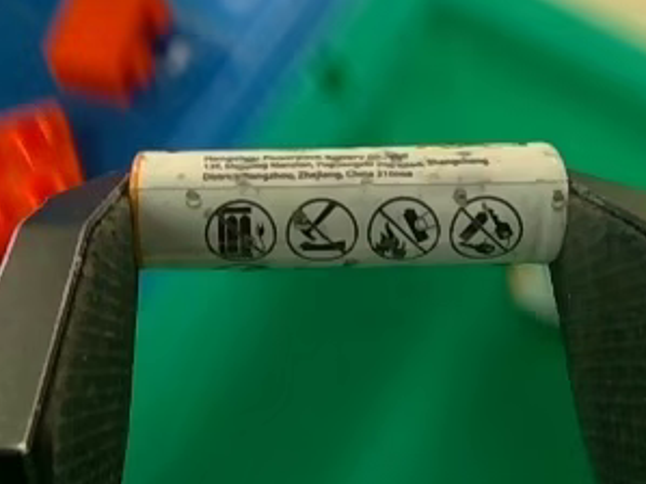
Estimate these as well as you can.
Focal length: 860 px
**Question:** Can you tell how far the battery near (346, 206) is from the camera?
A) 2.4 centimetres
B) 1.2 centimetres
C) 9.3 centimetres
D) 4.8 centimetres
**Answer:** C

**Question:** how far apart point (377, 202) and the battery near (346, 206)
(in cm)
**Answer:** 0.3 centimetres

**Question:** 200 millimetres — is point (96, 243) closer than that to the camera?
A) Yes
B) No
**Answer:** A

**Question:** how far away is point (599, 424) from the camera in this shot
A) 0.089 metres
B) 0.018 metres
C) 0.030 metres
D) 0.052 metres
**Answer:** A

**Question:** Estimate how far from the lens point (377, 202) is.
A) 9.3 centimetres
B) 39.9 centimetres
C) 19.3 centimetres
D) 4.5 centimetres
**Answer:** A

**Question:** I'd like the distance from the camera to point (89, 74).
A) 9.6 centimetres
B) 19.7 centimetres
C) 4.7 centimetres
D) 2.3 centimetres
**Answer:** B

